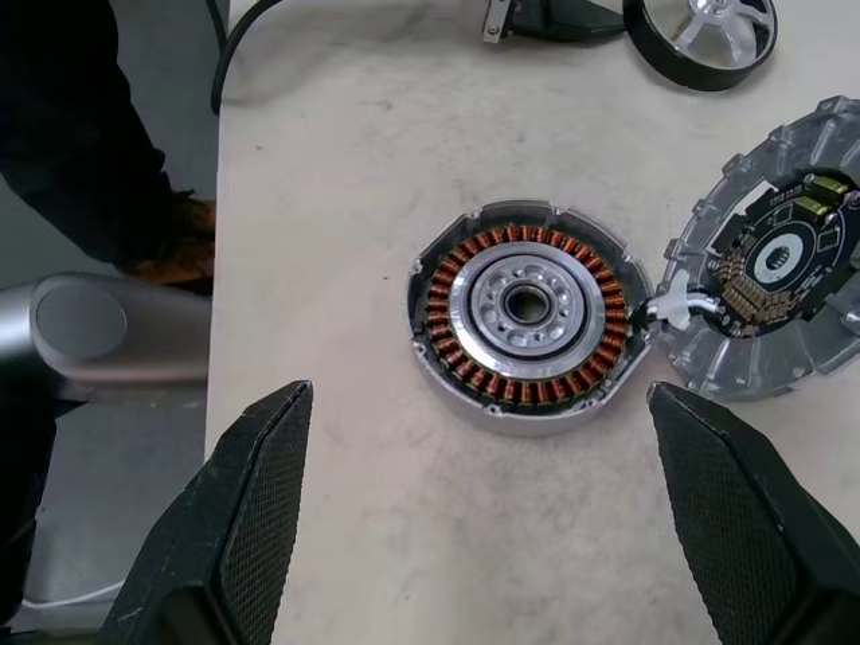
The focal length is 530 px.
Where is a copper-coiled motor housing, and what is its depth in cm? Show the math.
Pixel: (524, 294)
Endpoints: (441, 234), (613, 392)
Size in the image = sqrt((613 - 441)**2 + (392 - 234)**2) = 234 px
True size ~ 8.8 cm
Depth = focal length * true size / size in the image = 530 * 8.8 / 234 = 19.9 cm
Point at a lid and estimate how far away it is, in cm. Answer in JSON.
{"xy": [762, 268], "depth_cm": 15.7}
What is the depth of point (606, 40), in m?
0.297
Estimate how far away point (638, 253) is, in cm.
23.4
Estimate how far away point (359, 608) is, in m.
0.176
